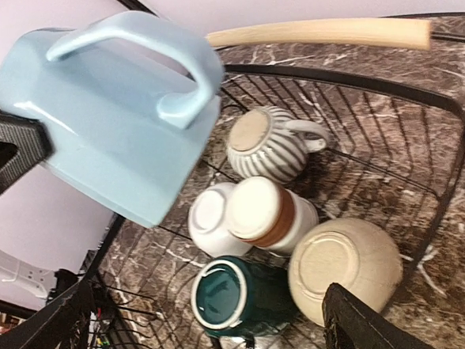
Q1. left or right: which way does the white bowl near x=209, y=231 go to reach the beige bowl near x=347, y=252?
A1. right

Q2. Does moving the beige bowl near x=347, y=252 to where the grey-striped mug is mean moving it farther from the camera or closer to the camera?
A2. farther

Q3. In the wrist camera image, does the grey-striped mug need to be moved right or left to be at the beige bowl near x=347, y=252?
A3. right

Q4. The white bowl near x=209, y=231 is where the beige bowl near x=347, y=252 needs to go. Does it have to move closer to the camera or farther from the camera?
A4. farther

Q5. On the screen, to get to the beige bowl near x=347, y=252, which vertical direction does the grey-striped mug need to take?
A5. down

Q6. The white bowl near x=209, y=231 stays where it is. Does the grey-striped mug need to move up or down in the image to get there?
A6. down

